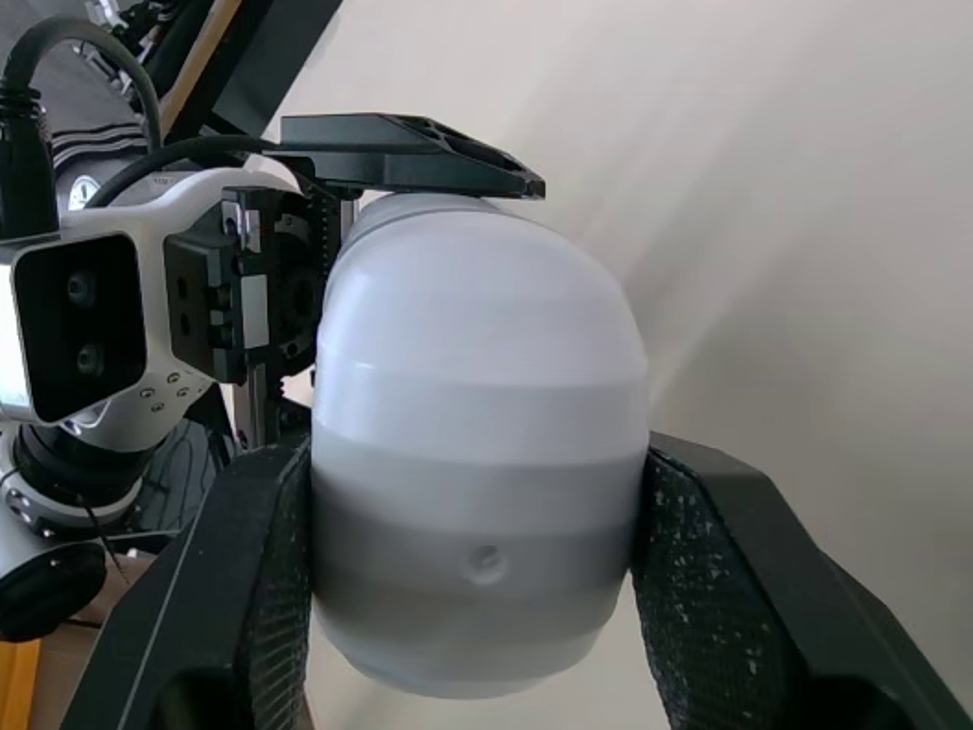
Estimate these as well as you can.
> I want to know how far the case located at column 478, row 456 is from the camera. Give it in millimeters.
78 mm
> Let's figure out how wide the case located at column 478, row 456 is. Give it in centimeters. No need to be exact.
4 cm
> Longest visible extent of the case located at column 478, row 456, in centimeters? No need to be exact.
6 cm
